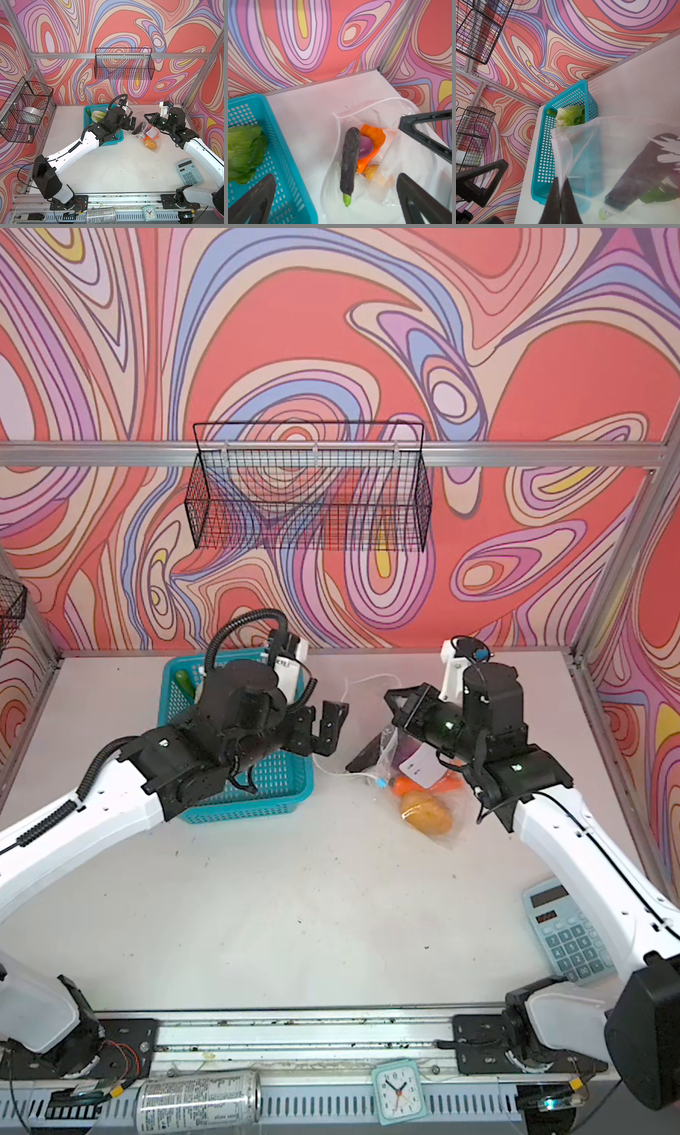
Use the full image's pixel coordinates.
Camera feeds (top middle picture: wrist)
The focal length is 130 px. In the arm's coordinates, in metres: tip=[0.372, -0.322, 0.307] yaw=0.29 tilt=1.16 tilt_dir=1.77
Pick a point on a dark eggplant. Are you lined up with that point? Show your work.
Dark eggplant: pixel (350, 161)
Going straight down, the gripper lands at: (315, 205)
Gap right in the picture ≈ 0.066 m
Gap up in the picture ≈ 0.071 m
Picture right, in the arm's axes = (cos(yaw), sin(yaw)) = (cos(0.29), sin(0.29)) = (0.958, 0.286)
Picture up, in the arm's axes = (-sin(yaw), cos(yaw)) = (-0.286, 0.958)
Move = gap right * picture right + gap up * picture up = 0.066 * (0.958, 0.286) + 0.071 * (-0.286, 0.958) = (0.043, 0.087) m
New position = tip + move = (0.372, -0.322) + (0.043, 0.087) = (0.415, -0.235) m
Distance to move = sqrt(0.043^2 + 0.087^2) = 0.097 m
Lined up (within 0.02 m)? 0.097 >= 0.02, so no
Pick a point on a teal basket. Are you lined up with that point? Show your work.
Teal basket: pixel (263, 100)
Going straight down, the gripper lands at: (315, 205)
Gap right in the picture ≈ -0.162 m
Gap up in the picture ≈ 0.220 m
Picture right, in the arm's axes = (cos(yaw), sin(yaw)) = (cos(0.29), sin(0.29)) = (0.958, 0.286)
Picture up, in the arm's axes = (-sin(yaw), cos(yaw)) = (-0.286, 0.958)
Move = gap right * picture right + gap up * picture up = -0.162 * (0.958, 0.286) + 0.220 * (-0.286, 0.958) = (-0.218, 0.164) m
New position = tip + move = (0.372, -0.322) + (-0.218, 0.164) = (0.154, -0.158) m
Distance to move = sqrt((-0.218)^2 + 0.164^2) = 0.273 m
Lined up (within 0.02 m)? 0.273 >= 0.02, so no
